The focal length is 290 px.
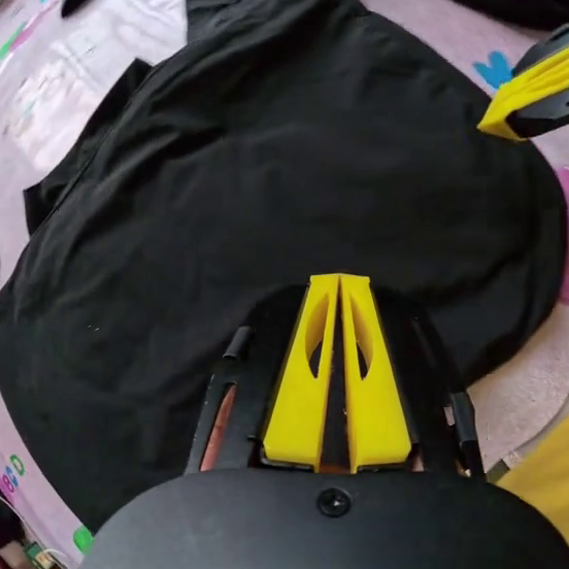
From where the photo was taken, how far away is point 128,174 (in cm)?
25.8

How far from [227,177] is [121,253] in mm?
128

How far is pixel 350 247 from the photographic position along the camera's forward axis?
0.229m

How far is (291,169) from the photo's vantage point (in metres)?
0.235

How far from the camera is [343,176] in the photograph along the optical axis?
0.751 feet

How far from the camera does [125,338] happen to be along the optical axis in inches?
10.41

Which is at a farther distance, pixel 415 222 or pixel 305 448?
pixel 415 222

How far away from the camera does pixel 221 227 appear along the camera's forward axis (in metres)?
0.247

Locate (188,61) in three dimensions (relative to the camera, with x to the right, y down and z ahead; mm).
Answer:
(-103, -216, 230)

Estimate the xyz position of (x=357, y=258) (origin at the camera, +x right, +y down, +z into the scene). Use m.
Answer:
(0.058, -0.022, 0.228)

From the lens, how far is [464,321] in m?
0.222

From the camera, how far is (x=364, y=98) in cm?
22.5

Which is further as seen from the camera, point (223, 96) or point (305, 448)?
point (223, 96)

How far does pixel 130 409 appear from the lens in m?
0.261

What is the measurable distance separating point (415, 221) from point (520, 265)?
12.2 centimetres

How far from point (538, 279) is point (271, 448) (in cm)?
30.4

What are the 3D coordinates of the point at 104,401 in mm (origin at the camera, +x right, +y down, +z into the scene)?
(-195, 122, 265)

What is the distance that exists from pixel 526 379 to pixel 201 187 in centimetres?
38.2

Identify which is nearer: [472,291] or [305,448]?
[305,448]

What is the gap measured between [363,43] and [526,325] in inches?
12.81

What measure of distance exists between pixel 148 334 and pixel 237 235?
126mm
